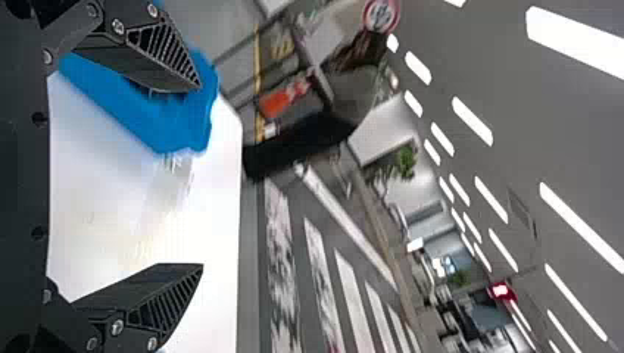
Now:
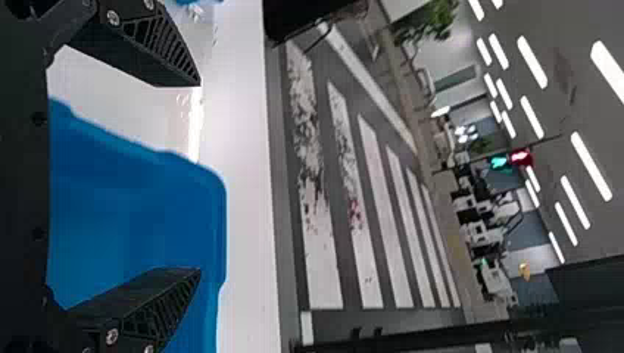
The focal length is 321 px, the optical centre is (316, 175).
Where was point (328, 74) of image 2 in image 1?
[305, 210]
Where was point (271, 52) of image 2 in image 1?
[249, 191]
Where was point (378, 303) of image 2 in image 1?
out of view
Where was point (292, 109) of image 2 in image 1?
[267, 247]
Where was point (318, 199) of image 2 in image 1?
[293, 347]
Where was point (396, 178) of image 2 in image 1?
[379, 319]
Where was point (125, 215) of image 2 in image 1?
out of view
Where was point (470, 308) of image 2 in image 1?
out of view
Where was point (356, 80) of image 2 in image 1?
[332, 215]
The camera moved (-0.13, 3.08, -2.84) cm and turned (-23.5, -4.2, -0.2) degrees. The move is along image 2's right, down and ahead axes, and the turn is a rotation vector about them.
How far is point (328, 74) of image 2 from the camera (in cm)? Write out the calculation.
Match in image 1: (305, 210)
Lens distortion: small
With the camera's turn undone = (305, 210) rotated by (23.5, 4.2, 0.2) degrees = (329, 75)
Disparity in x = 329 - 328 = 1 px, too small to triangulate
Depth ≈ 352.3 cm
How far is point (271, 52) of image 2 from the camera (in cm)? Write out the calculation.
Match in image 1: (249, 191)
Lens distortion: small
With the camera's turn undone = (249, 191) rotated by (23.5, 4.2, 0.2) degrees = (270, 54)
Disparity in y = 54 - 52 = 2 px, too small to triangulate
Depth ≈ 249.7 cm
